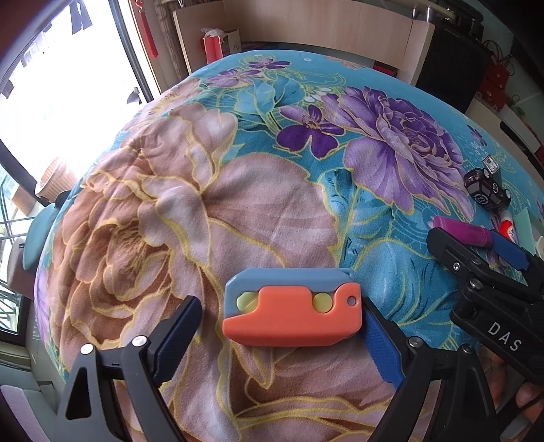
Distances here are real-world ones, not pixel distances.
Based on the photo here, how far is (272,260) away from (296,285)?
0.026 metres

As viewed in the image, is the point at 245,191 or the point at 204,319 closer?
the point at 204,319

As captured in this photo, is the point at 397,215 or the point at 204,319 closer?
the point at 204,319

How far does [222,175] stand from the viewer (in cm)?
14.3

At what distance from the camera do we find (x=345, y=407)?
8.6cm

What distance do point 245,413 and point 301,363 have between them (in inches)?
1.82

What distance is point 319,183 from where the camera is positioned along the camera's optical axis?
5.69 inches

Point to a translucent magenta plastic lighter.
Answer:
[462, 233]

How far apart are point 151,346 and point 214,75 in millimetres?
327

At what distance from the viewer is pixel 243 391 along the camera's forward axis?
0.307 feet

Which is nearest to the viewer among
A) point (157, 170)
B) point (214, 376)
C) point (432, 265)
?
point (214, 376)

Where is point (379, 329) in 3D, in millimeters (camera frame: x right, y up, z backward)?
(47, -41, -80)

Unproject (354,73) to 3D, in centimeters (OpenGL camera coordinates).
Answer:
(12.4, 26.5, -23.6)

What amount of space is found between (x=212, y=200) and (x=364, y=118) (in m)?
0.177

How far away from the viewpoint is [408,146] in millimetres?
166

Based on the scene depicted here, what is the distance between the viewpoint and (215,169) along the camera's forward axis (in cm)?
14.5

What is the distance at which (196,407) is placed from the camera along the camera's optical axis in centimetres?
8.9

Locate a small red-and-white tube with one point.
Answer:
(507, 226)

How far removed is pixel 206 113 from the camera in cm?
17.4
